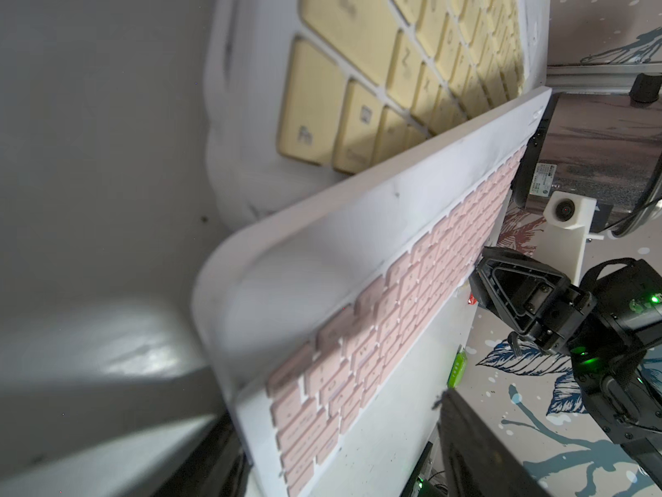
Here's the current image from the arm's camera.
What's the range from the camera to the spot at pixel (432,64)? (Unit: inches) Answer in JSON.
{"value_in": 3.3}
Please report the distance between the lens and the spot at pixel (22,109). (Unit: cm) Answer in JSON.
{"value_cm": 4.1}
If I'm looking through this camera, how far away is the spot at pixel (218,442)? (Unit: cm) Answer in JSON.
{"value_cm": 7.2}
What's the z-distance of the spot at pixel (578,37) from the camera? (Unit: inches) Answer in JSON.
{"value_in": 18.1}
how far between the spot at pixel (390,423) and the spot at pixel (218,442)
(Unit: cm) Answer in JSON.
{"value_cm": 23.6}
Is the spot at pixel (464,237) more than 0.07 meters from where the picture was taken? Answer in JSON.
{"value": true}
